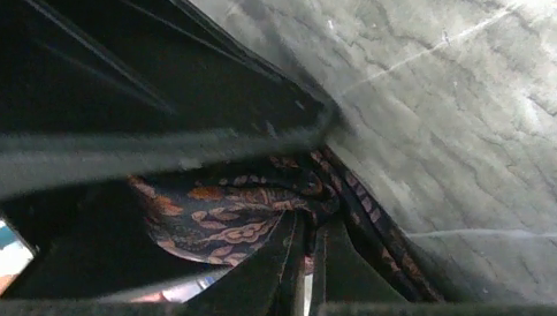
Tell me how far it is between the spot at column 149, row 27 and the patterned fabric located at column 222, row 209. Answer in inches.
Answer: 2
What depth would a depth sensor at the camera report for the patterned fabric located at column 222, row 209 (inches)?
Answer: 6
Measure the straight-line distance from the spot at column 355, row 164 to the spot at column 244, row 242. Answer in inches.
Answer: 2
